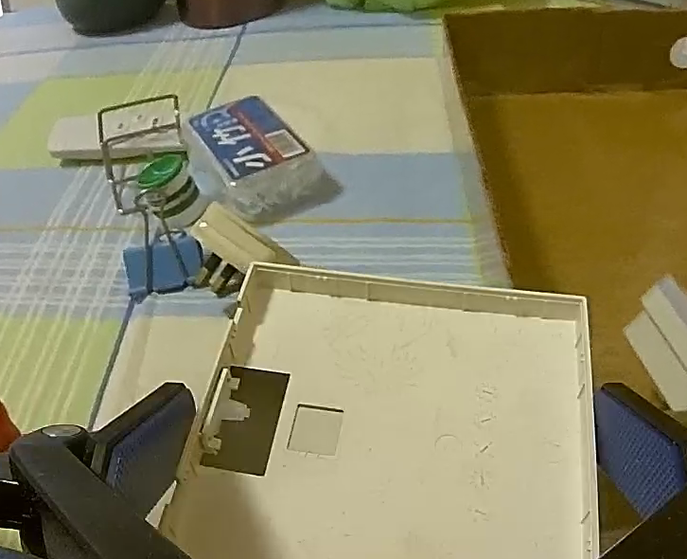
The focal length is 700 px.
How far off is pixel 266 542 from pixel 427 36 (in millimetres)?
521

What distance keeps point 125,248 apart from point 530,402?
261mm

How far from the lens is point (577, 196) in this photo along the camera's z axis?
14.93 inches

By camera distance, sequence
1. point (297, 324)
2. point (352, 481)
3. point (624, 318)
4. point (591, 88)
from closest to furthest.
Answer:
point (352, 481) → point (297, 324) → point (624, 318) → point (591, 88)

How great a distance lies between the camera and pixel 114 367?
0.318 meters

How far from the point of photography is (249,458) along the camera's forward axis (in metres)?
0.139

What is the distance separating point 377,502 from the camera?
0.433 ft

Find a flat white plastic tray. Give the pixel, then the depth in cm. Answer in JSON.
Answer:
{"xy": [425, 421], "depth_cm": 14.3}

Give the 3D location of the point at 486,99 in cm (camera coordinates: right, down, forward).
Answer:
(9.8, -12.4, 46.9)

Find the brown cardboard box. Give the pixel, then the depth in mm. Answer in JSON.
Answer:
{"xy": [586, 61], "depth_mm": 454}

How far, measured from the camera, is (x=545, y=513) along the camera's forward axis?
128 mm

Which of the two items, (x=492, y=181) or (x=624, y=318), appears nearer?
(x=624, y=318)

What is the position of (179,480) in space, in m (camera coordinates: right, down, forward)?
(-0.032, 0.040, 0.133)

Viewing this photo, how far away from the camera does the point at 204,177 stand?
1.420 feet

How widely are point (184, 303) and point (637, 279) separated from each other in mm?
224

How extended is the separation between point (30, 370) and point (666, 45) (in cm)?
45.2

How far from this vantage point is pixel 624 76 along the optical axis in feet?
1.505

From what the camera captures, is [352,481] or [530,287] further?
[530,287]

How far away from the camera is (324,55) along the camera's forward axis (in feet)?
1.834
